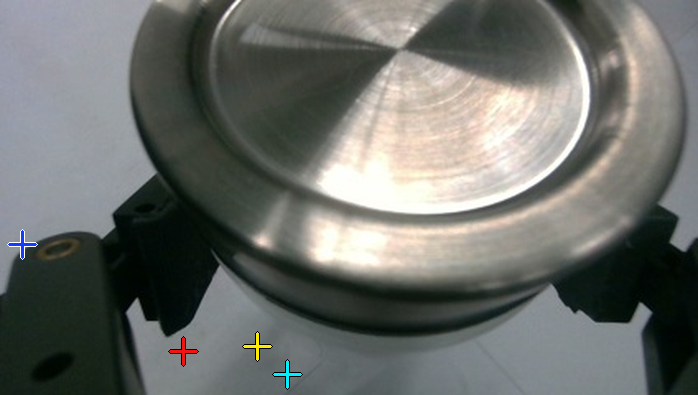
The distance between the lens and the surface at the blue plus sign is 16 cm.
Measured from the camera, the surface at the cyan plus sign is 15 cm away.
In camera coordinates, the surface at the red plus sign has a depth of 15 cm.
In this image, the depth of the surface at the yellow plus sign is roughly 15 cm.
